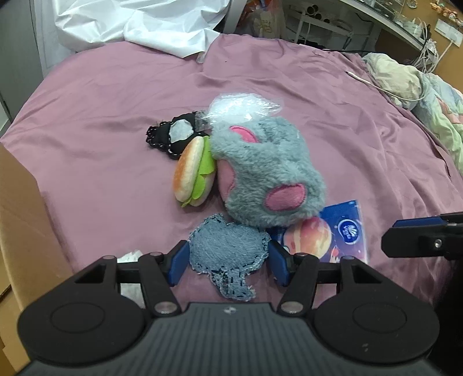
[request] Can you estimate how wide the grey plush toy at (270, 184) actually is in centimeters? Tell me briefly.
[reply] Approximately 6.6 cm.
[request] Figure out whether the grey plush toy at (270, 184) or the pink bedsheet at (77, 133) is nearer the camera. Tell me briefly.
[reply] The grey plush toy is closest.
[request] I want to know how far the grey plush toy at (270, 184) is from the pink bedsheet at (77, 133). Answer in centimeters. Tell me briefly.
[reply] That's roughly 24.0 cm.
